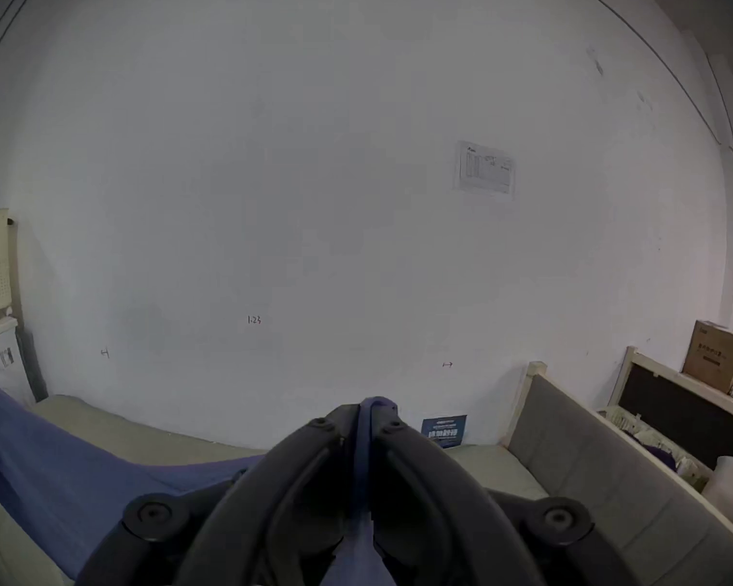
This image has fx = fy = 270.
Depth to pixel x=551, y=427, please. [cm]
66.7 centimeters
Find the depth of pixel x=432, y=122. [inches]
27.2 inches
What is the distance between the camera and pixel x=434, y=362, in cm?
83.7 centimeters
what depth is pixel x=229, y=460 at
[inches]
26.9 inches
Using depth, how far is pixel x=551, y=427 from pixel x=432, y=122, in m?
1.001 meters
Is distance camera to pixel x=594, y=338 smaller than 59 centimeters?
No
